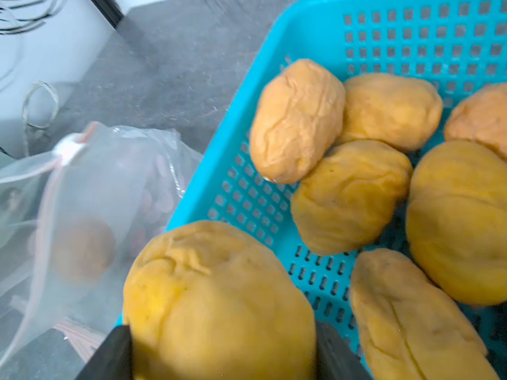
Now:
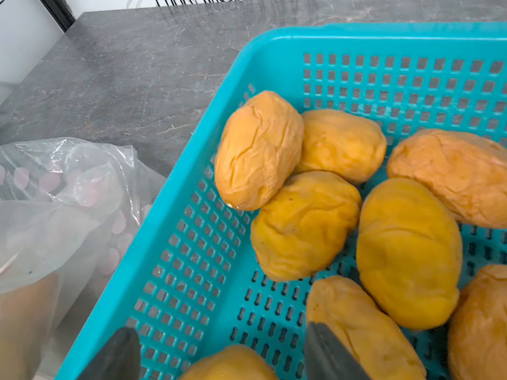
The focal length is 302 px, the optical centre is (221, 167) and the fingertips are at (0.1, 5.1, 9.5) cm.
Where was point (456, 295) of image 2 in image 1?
out of view
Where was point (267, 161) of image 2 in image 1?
[302, 131]
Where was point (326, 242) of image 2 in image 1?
[372, 214]
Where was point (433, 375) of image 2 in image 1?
[500, 357]
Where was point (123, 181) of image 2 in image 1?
[168, 163]
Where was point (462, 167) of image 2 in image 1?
out of view
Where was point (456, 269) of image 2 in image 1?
out of view
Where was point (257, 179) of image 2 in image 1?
[293, 151]
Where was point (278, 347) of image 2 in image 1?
[323, 321]
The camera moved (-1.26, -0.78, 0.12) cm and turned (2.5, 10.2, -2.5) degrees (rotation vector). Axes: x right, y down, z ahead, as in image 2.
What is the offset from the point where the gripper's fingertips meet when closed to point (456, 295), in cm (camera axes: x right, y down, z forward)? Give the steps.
Match in image 1: out of view, so can't triangulate
Estimated depth ~ 17.1 cm
Right of the camera ~ 13.4 cm
Down from the camera ~ 6.8 cm
Offset = (right, down, depth) - fingertips = (13.4, 6.8, 17.1) - (0.1, 5.1, 9.5) = (13.3, 1.7, 7.6) cm
Is that point where the fingertips would close? no
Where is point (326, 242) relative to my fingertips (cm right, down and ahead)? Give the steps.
Match in image 1: (372, 214)
Lens distortion: small
With the camera's turn undone = (372, 214) rotated by (-2.5, -10.2, 2.5) degrees = (308, 229)
Parallax in x = 308 - 326 = -18 px
Pixels from centre = 308 - 221 = 87 px
Depth = (focal length * move right - pixels from centre * move ahead) / parallax = (302 * (-1.26) - 87 * 0.12) / (-18) = (-380.52 - 10.44) / (-18) = -390.96 / (-18) = 21.7 cm
Right of the camera ~ 7.6 cm
Down from the camera ~ 5.1 cm
Offset = (right, down, depth) - fingertips = (7.6, 5.1, 21.7) - (0.1, 5.1, 9.5) = (7.5, 0.0, 12.2) cm
Is that point where the fingertips would close? no
